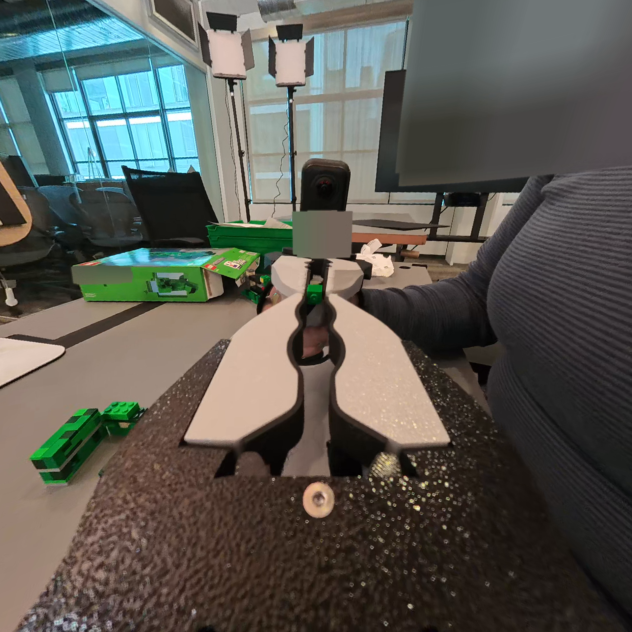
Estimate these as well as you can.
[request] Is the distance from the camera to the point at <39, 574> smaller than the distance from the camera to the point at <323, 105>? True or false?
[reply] True.
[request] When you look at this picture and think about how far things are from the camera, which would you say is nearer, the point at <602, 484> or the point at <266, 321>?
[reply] The point at <266, 321>, it seems.
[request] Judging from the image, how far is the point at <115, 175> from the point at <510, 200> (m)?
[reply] ~6.30 meters
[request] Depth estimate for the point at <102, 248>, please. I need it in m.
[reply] Depth: 3.10 meters.
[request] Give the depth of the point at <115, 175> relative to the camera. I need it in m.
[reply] Depth: 4.70 meters.
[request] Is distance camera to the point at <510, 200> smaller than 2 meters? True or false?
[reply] False.
